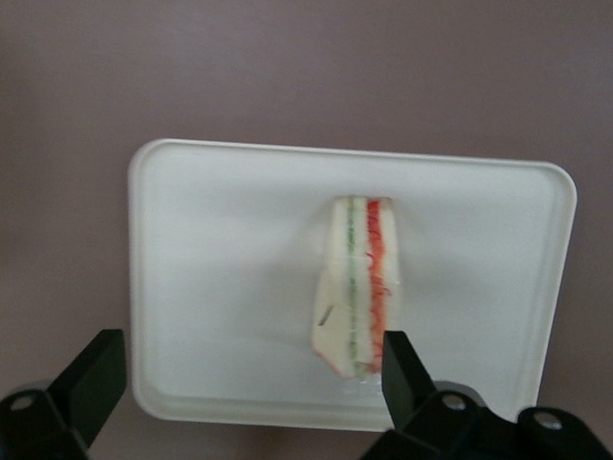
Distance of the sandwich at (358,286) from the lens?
32.8 cm.

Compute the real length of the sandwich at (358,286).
14.2 cm.

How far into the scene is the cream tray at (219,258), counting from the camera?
38.7 cm.

